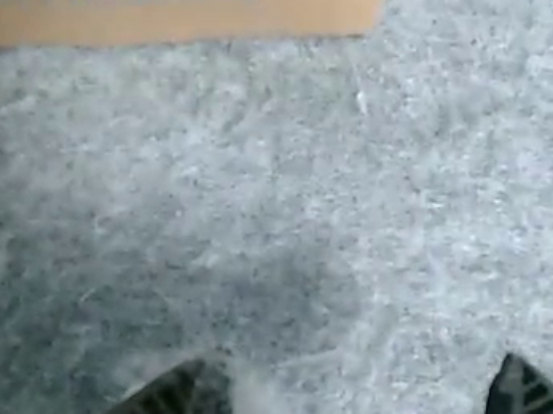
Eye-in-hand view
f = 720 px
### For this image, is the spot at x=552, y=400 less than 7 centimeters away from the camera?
No

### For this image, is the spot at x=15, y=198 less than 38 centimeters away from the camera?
Yes

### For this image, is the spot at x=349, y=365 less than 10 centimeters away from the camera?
No

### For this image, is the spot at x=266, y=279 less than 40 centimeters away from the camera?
Yes

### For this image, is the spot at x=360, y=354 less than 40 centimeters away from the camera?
Yes

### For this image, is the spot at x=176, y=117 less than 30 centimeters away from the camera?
Yes

